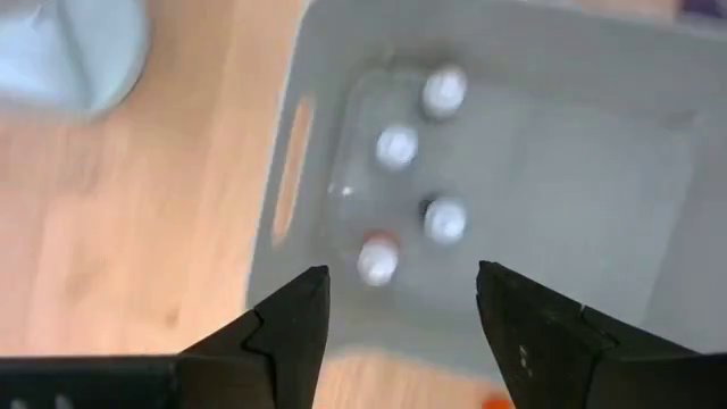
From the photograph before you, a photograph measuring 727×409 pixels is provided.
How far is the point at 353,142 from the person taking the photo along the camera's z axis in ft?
0.627

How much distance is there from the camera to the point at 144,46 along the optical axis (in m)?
0.194

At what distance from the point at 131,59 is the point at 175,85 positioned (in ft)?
0.086

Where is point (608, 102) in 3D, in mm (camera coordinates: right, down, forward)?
(118, -52, 178)

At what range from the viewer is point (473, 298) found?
19.6 centimetres

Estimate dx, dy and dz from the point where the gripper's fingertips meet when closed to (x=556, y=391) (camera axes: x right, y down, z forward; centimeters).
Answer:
(2.6, 1.6, -4.1)

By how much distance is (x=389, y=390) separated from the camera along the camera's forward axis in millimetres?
207

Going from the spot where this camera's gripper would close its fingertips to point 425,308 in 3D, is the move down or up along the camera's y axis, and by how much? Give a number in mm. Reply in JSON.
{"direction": "down", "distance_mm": 35}

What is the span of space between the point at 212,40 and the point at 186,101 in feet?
0.115

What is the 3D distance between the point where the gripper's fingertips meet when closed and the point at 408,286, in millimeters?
92

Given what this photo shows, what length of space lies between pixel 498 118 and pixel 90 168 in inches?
8.79

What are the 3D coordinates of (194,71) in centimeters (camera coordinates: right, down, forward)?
(-9.1, -7.3, 19.4)

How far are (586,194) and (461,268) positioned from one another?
0.073 m

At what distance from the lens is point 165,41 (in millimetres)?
193

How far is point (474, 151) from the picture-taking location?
18.7 centimetres

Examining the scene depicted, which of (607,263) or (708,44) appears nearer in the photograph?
(708,44)

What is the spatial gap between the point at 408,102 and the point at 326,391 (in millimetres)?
166

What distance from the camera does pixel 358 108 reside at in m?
0.189

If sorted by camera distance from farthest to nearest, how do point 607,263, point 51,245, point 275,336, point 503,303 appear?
point 51,245
point 607,263
point 503,303
point 275,336

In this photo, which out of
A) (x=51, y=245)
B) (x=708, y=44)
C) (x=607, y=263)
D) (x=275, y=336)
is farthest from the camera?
(x=51, y=245)

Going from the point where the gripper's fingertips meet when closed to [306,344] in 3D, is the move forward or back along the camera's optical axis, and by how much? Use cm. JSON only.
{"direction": "back", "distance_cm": 3.1}

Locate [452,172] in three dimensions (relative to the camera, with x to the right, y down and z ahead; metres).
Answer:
(0.044, -0.018, 0.189)

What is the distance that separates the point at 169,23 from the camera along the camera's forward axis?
192 mm

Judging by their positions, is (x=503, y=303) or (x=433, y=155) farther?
(x=433, y=155)

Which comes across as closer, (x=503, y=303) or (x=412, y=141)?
(x=503, y=303)

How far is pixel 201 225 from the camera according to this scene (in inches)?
8.02

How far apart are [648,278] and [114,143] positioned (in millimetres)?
294
